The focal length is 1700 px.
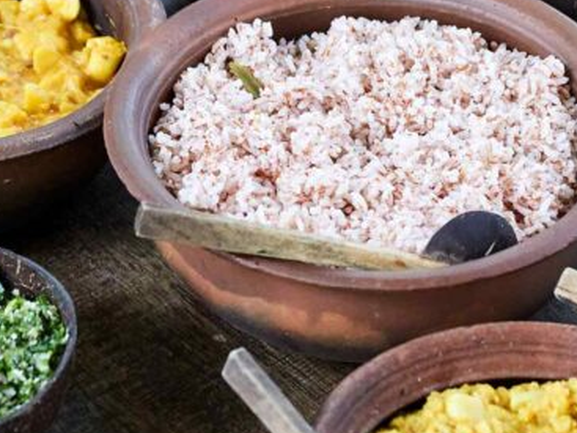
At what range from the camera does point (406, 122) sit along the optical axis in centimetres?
246

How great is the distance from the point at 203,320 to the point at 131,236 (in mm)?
235

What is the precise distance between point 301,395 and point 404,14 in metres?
0.64

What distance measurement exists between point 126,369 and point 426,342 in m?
0.54

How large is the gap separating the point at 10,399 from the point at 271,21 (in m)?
0.76

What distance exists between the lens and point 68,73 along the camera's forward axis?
105 inches

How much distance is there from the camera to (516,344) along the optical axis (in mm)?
2125

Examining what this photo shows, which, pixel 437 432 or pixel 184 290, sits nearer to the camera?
pixel 437 432

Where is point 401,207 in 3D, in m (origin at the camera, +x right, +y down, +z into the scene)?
(0.15, -0.01, 2.33)

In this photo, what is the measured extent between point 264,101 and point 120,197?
0.41 metres

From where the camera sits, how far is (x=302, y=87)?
2478 mm

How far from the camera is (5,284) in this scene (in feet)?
7.70

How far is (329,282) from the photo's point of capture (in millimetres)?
2140

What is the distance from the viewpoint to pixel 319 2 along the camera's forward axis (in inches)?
104

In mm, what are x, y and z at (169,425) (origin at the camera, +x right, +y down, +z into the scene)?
(-166, 290, 2368)

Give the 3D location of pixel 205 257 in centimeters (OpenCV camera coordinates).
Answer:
(-11, 5, 226)

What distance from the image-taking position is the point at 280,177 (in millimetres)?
2365

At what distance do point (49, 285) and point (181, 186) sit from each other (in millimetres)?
225

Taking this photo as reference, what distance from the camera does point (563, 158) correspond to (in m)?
2.39

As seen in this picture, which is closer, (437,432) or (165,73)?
(437,432)

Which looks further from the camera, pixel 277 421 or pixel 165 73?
pixel 165 73
